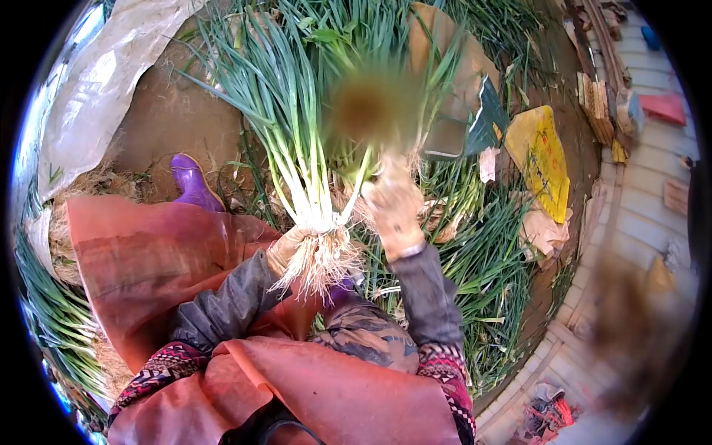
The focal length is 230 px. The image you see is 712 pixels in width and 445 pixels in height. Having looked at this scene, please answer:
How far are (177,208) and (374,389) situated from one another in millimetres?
477

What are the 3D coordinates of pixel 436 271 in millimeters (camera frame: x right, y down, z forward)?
(116, 80, 316)

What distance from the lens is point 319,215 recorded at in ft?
1.18

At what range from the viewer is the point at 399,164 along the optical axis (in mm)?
360

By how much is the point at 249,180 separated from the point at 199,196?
153 mm

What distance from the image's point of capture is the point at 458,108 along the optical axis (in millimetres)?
500

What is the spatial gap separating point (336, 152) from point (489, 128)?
1.354ft

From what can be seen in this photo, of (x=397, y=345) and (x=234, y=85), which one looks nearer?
(x=397, y=345)

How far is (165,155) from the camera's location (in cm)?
50.4

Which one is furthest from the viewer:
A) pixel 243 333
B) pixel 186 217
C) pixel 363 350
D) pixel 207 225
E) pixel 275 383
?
pixel 207 225

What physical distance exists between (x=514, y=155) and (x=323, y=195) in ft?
2.75

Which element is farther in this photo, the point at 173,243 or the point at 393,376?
the point at 173,243

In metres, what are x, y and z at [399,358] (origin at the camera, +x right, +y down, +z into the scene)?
(0.051, 0.175, 0.240)

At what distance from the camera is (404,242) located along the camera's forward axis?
1.091 ft

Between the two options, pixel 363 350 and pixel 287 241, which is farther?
pixel 287 241

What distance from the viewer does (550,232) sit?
83.1 cm

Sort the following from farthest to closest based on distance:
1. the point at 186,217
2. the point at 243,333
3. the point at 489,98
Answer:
the point at 489,98 > the point at 186,217 > the point at 243,333

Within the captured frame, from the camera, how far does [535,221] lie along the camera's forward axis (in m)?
0.87

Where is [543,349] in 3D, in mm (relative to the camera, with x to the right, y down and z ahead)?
(1866, 1332, 1409)

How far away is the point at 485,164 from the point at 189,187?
0.78 metres

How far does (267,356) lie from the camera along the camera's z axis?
21.8cm

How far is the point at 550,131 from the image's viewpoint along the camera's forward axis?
0.82m

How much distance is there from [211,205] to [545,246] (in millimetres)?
1301
